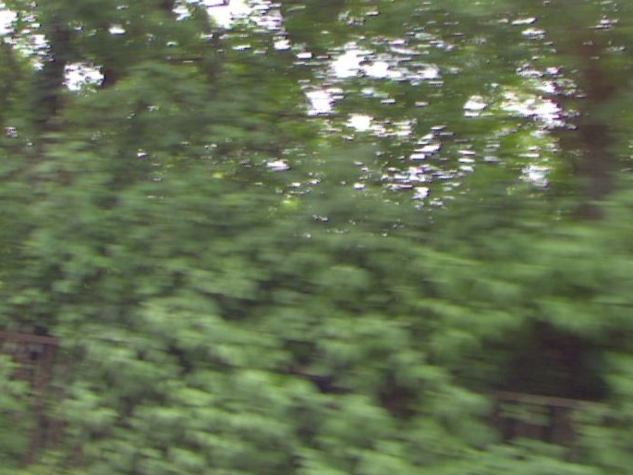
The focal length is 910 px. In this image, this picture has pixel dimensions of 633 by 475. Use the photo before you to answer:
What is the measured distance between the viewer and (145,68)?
4654 mm

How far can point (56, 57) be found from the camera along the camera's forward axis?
535 cm

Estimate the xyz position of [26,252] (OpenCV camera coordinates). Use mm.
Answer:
(-1611, 71, 4795)

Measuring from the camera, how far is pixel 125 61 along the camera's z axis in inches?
210

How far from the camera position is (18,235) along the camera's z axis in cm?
539

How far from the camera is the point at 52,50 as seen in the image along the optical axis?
5355mm

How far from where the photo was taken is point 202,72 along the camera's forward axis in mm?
5460

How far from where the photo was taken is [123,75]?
17.2 ft

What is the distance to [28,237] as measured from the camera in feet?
16.1

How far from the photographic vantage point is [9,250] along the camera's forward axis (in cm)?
522

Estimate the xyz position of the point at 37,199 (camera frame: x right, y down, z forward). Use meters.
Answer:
(-1.47, -0.20, 4.58)
